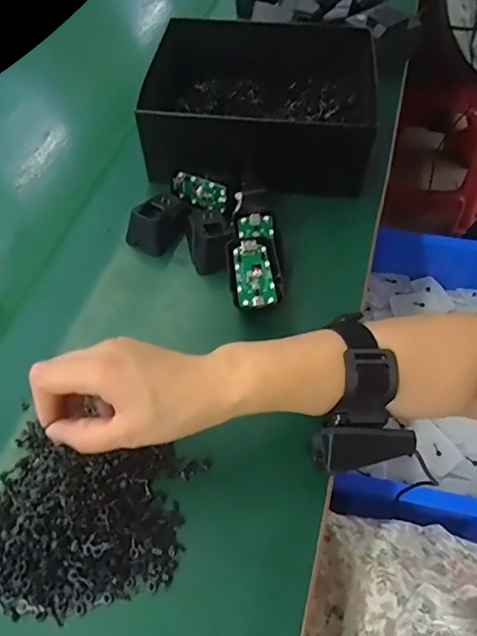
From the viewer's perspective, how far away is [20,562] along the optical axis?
1.052ft

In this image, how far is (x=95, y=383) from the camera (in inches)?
11.12

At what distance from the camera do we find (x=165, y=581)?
0.322m

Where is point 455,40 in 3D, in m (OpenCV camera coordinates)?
(0.417, -0.532, 0.931)

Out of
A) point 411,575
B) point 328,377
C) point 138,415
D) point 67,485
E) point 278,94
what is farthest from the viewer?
point 278,94

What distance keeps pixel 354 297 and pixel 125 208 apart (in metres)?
0.248

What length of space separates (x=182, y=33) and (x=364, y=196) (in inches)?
11.08

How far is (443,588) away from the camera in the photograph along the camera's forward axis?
394 mm

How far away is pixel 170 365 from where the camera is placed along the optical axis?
29.5cm

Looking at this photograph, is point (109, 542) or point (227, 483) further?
point (227, 483)

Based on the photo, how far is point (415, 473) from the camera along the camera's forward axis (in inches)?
23.87

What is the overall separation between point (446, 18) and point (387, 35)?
439 mm

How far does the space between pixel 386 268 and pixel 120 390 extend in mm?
608

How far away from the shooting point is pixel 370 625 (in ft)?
1.312

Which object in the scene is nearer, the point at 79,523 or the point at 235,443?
the point at 79,523

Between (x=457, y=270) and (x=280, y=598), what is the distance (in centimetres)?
58.9

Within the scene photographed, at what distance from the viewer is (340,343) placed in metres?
0.323

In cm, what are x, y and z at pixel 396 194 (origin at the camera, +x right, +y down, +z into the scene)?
(41.2, -32.2, 126.6)

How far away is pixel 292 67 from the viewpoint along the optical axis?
1.901ft

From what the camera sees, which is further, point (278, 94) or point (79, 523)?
point (278, 94)

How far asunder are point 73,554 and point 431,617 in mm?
269

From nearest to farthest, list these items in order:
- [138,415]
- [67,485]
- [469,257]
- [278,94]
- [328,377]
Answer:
[138,415] → [328,377] → [67,485] → [278,94] → [469,257]

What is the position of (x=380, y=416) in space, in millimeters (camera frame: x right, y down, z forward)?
(95, 66, 324)
